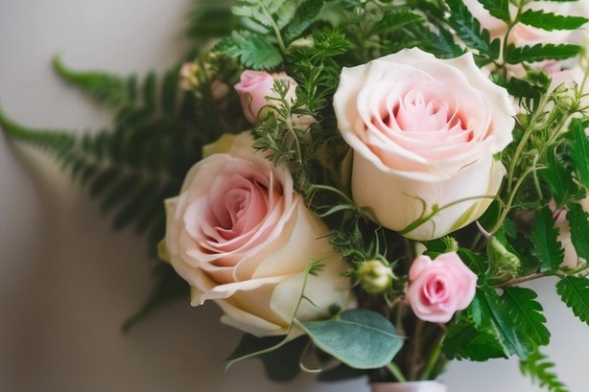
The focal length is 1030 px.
From the viewpoint of this photo, the rose bloom located at <422, 139> is 0.322 m away.
Checking the spot at pixel <146, 171> against the spot at pixel <315, 168>, the one with less depth is the spot at pixel <315, 168>.
The spot at pixel <379, 84> sits 0.331 m from the camera.
The estimated depth of the spot at pixel <360, 349> from the camera is 0.342 m.
The estimated distance from the spot at pixel <379, 84> to the spot at pixel <360, 349> is 0.088 m.
Measured point to point, the spot at pixel <146, 171> and the rose bloom located at <422, 139> are 0.157 m apart.
